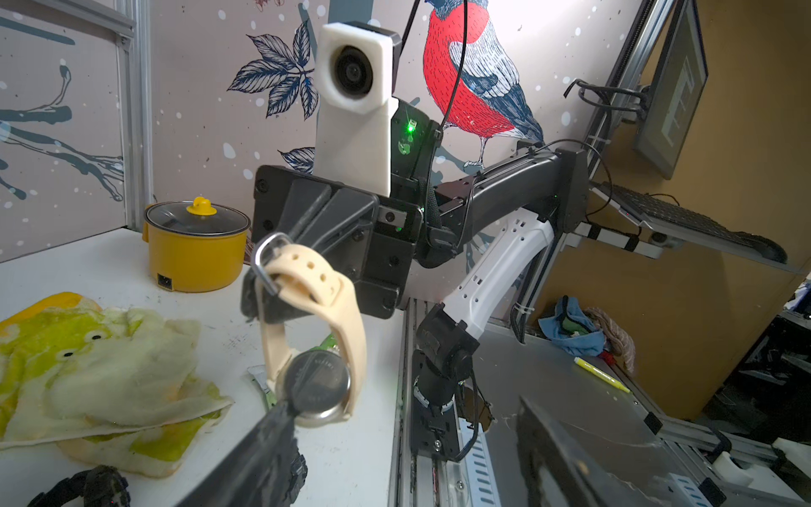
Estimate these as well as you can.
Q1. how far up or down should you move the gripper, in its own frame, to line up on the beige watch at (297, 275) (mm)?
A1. Up by 39 millimeters

